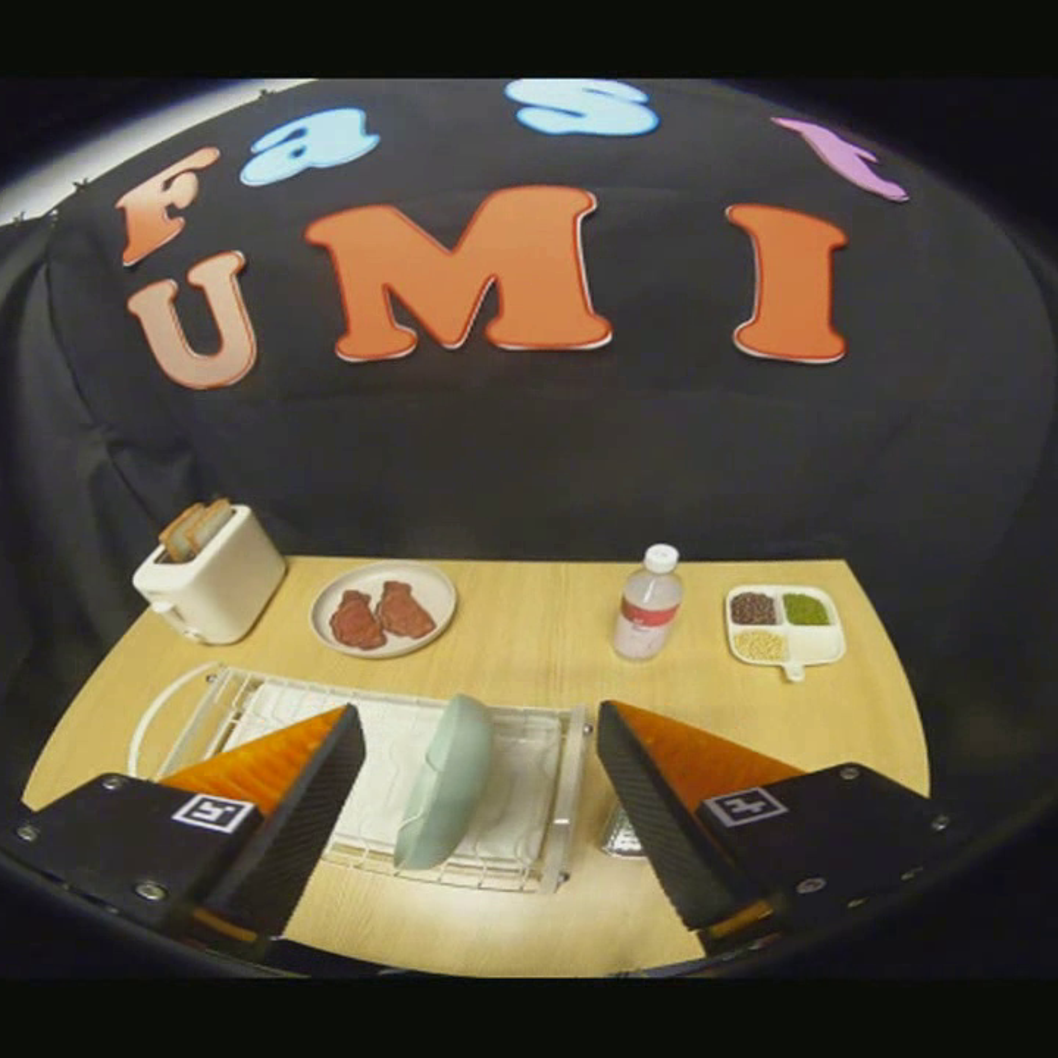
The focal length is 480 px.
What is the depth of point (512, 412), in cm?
58.9
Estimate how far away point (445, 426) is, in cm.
62.6
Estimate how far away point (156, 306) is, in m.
0.555
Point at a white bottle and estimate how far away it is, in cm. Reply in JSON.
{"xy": [651, 592], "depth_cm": 43.9}
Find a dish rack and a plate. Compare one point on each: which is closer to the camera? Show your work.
Dish rack: at (515, 850), depth ≈ 35.5 cm
Plate: at (435, 597), depth ≈ 63.6 cm
Depths: 35.5 < 63.6
Answer: dish rack
